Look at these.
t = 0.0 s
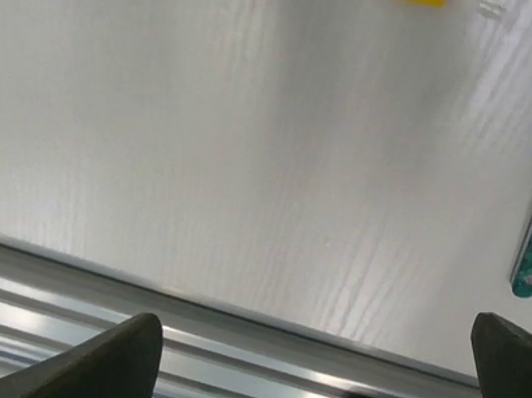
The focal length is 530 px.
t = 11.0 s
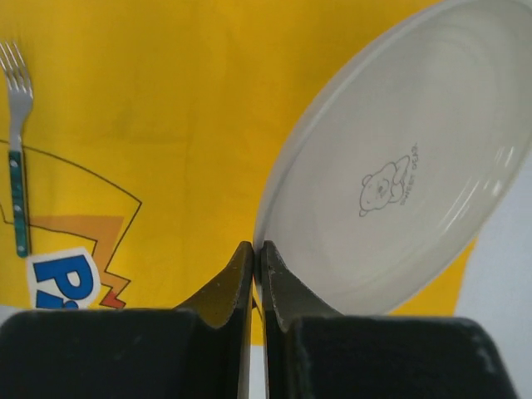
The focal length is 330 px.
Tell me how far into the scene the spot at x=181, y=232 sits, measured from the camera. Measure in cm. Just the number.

33.0

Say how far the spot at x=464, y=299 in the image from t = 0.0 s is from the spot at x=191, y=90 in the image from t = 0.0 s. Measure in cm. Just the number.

15.8

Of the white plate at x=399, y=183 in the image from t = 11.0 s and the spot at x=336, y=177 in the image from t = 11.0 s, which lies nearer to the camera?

spot at x=336, y=177 in the image from t = 11.0 s

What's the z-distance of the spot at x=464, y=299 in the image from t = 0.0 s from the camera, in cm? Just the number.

24.5

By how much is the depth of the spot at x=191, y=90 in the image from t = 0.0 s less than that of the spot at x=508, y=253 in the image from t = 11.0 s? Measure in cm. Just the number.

9.4

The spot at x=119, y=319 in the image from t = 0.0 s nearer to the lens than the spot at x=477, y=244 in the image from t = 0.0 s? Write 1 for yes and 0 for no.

0

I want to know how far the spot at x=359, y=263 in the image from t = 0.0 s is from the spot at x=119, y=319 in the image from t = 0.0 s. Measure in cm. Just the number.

13.8

